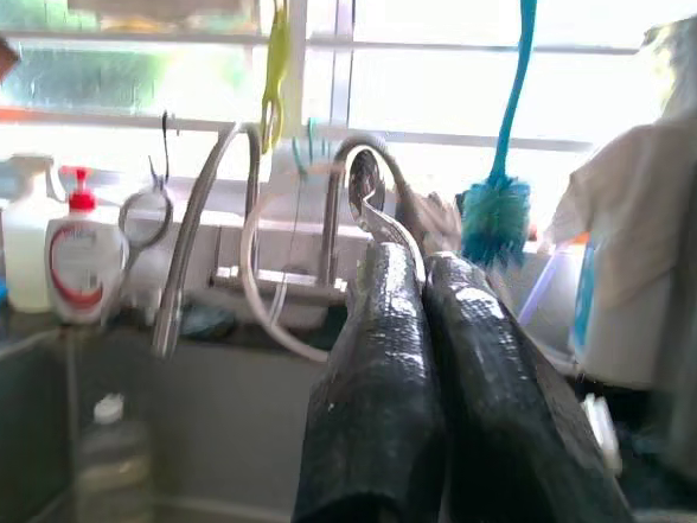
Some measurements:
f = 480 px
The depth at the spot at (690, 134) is 38.7 cm.
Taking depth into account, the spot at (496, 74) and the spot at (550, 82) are 7.0 cm apart.
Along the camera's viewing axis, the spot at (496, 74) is 60.1 cm out.
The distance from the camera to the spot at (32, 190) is 60.6 cm.
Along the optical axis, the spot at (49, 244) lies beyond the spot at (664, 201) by 18.8 cm.
